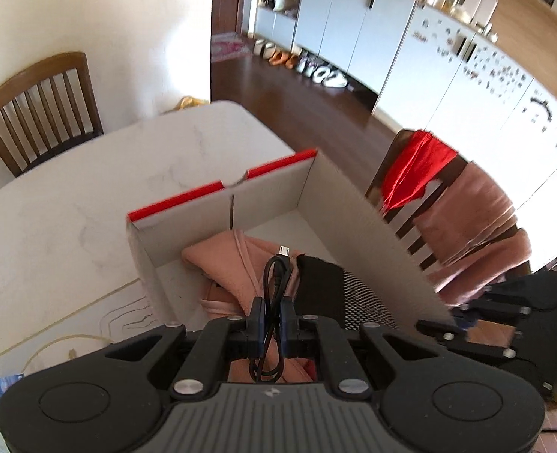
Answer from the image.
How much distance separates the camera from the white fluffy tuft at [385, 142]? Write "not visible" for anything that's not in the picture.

not visible

Need the farther of the spot at pixel [410, 14] and the spot at pixel [478, 183] from the camera.

the spot at pixel [410, 14]

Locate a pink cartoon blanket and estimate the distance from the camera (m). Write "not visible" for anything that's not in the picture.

not visible

